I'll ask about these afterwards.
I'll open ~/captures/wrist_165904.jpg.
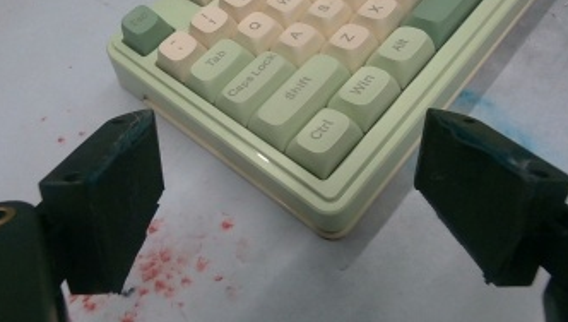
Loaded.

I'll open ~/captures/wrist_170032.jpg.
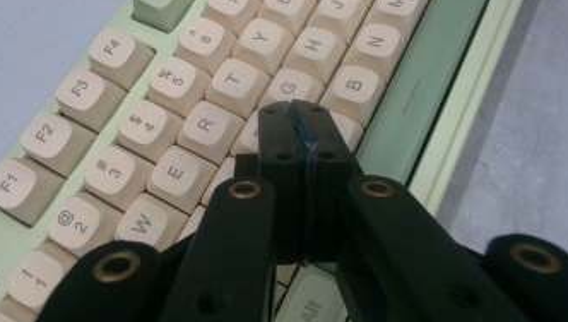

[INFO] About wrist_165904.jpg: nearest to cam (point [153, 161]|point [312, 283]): point [153, 161]
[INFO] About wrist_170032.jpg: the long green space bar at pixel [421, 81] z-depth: 12cm
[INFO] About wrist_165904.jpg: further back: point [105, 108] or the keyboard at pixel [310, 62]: point [105, 108]
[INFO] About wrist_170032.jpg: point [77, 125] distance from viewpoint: 12cm
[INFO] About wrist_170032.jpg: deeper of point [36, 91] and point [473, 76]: point [36, 91]
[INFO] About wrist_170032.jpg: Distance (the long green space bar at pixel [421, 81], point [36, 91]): 18cm
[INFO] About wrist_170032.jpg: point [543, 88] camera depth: 15cm
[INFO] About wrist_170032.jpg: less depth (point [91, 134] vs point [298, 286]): point [298, 286]
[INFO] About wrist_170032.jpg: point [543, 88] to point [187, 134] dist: 13cm
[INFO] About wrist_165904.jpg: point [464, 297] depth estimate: 12cm
